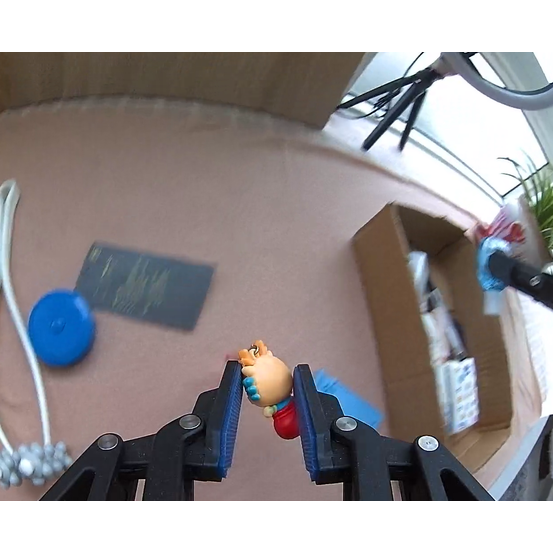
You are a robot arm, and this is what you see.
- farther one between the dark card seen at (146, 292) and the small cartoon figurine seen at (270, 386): The dark card.
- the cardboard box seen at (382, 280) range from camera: 25.7 cm.
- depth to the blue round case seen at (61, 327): 13.8 cm.
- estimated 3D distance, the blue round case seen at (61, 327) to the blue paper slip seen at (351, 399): 23.4 cm.
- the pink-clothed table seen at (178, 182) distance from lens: 24.1 cm.
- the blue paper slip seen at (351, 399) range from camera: 21.3 cm.
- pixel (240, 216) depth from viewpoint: 25.2 cm.
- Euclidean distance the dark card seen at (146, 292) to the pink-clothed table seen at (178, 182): 11.6 cm.
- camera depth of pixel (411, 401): 20.8 cm.
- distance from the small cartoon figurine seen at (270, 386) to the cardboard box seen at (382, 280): 19.0 cm.
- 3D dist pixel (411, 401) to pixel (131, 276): 26.0 cm.
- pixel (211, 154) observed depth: 27.4 cm.
